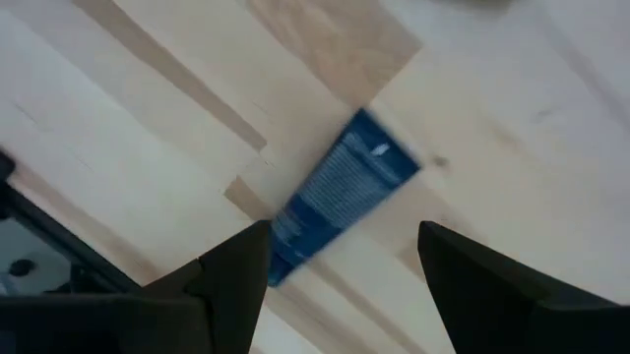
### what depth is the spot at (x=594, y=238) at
6.5 inches

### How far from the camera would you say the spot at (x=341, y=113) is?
6.5 inches

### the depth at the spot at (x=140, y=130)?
7.4 inches

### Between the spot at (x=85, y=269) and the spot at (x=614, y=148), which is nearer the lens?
the spot at (x=614, y=148)

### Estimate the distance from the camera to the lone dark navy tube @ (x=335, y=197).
6.4 inches

